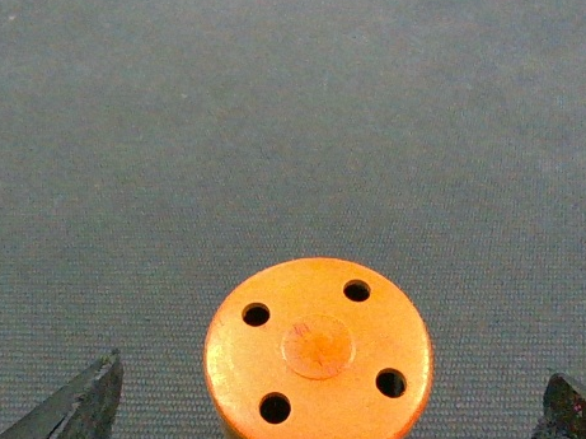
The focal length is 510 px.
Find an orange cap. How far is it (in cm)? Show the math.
Location: (320, 349)
Edges: (223, 427), (432, 358)
Span in the image = sqrt((432 - 223)**2 + (427 - 358)**2) = 220 px
Physical span ~ 4.2 cm
Distance from the camera = focal length * physical span / span in the image = 510 * 4.2 / 220 = 9.7 cm
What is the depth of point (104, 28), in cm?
38.1
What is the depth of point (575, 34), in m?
0.350
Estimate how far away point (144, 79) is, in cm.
32.8
